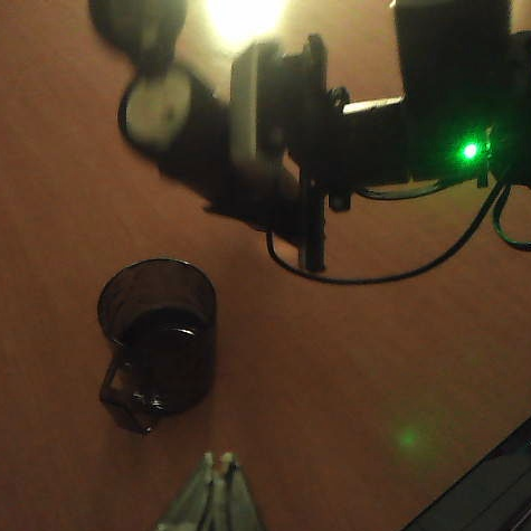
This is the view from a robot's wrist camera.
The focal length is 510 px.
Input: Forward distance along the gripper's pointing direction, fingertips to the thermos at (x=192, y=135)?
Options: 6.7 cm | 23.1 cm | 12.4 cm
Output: 23.1 cm
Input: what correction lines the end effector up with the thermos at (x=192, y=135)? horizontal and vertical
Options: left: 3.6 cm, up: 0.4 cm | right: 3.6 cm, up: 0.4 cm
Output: left: 3.6 cm, up: 0.4 cm
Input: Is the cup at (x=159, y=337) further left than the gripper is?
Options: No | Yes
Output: Yes
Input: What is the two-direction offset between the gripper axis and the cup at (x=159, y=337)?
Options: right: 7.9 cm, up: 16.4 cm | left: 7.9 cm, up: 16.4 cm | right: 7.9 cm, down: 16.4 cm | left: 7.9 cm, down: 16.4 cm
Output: left: 7.9 cm, down: 16.4 cm
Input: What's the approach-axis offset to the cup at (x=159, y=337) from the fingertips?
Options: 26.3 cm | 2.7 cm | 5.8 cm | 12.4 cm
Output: 26.3 cm
